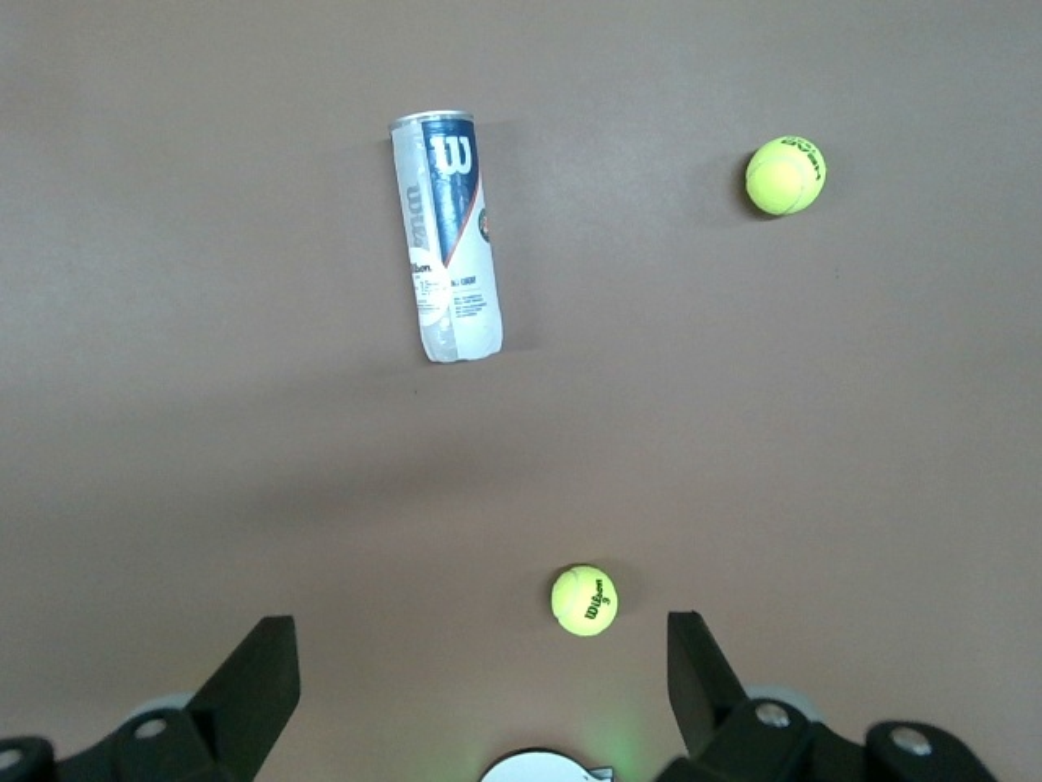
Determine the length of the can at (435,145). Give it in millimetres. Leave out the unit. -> 206
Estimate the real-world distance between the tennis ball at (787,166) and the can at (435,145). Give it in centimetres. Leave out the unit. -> 30.1
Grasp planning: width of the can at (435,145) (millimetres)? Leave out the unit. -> 69
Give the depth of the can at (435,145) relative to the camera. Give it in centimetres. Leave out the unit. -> 51.2
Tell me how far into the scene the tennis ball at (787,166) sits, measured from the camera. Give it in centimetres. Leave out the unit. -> 54.1
